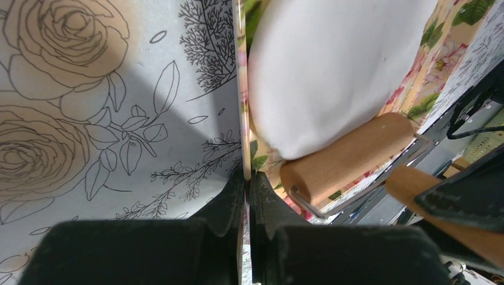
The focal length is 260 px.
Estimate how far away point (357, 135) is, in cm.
17.6
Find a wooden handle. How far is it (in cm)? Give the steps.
Location: (321, 172)
Edge pixels: (339, 139), (358, 176)
Size in pixels = √((358 - 339)² + (176 - 139)²) = 42 px
True size ≈ 2.7 cm
Depth = focal length · true size / size in pixels = 260 · 2.7 / 42 = 16.7 cm
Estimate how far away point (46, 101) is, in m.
0.072
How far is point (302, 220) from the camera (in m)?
0.076
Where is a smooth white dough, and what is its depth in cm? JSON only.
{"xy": [334, 47], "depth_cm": 12.3}
